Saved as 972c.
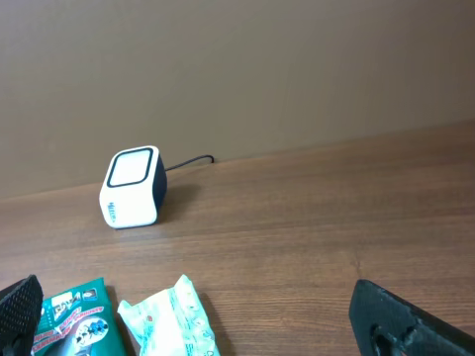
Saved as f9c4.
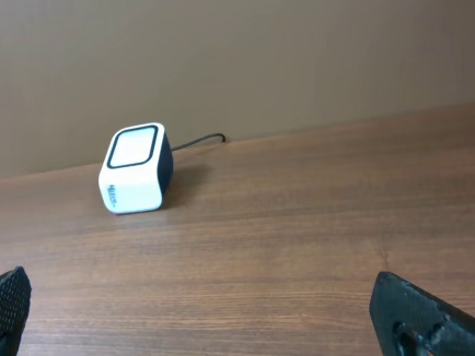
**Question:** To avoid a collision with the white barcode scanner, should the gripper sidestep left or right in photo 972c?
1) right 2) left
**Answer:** 1)

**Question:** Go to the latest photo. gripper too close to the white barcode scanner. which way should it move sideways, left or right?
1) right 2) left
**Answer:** 1)

